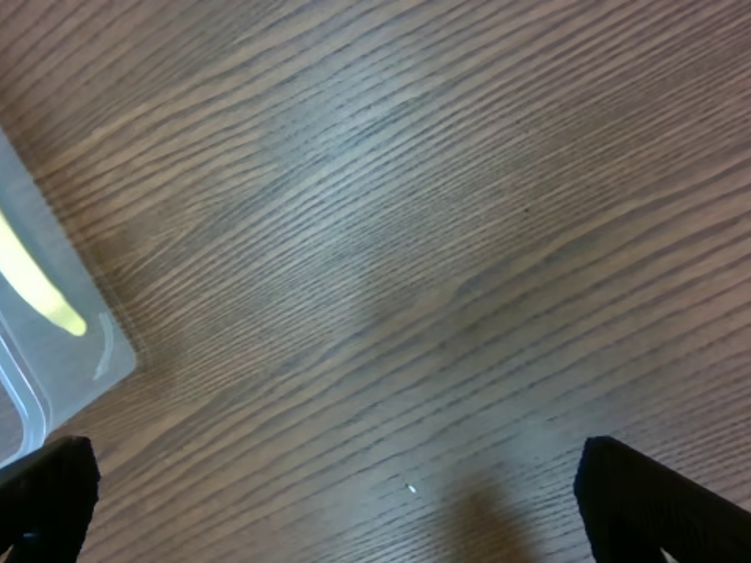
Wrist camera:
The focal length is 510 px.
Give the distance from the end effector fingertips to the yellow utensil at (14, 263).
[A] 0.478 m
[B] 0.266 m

[B] 0.266 m

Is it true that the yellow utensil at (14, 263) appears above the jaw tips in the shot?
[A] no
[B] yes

[B] yes

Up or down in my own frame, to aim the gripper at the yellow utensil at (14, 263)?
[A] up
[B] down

[B] down

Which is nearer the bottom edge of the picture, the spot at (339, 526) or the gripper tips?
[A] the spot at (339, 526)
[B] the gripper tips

[A] the spot at (339, 526)

